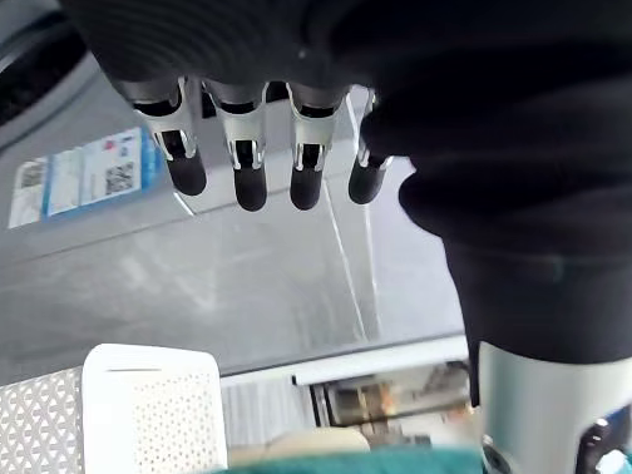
What is the distance between the camera and the spot at pixel column 11, row 10? -> 0.53 m.
Any idea how far the spot at pixel column 567, row 302 is from the spot at pixel column 238, row 72? -> 0.08 m.
Which of these two is further from the camera: the spot at pixel column 315, row 157, the spot at pixel column 238, row 72? -> The spot at pixel column 315, row 157.
Work out how far the spot at pixel column 47, row 270 is from the camera's viewpoint. -> 0.32 m.
Tell me the distance from the viewpoint to the spot at pixel column 331, row 82. -> 0.07 m.
please estimate depth for the spot at pixel column 567, row 302 -> 0.06 m.
